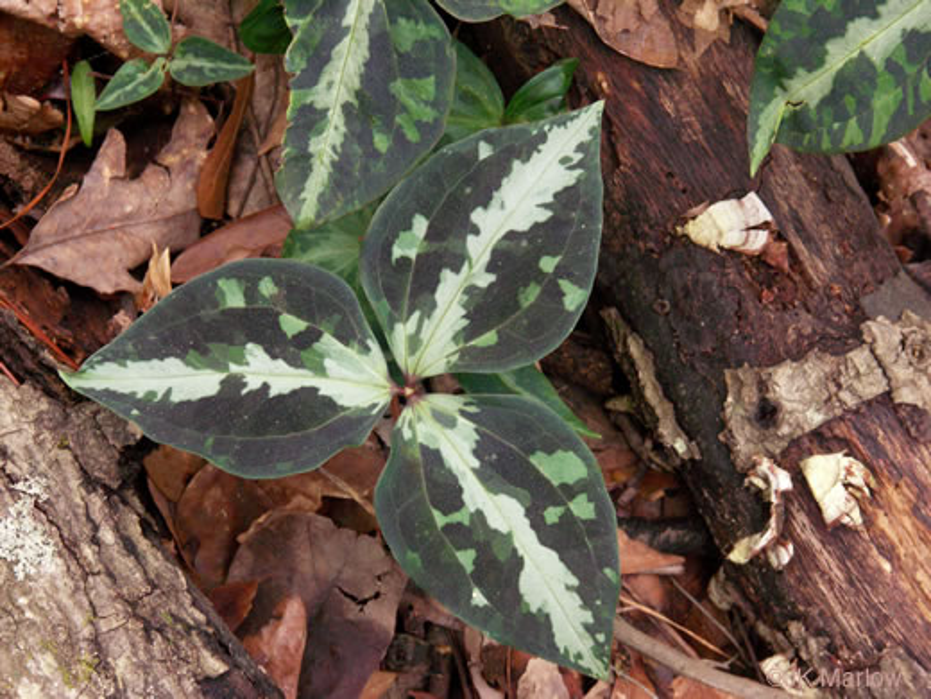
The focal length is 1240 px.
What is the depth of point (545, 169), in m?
0.283
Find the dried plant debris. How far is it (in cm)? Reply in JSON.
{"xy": [124, 210], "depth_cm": 33.6}
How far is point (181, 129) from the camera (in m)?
0.345
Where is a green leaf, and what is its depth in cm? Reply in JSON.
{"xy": [249, 368], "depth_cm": 28.4}
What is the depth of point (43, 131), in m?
0.339
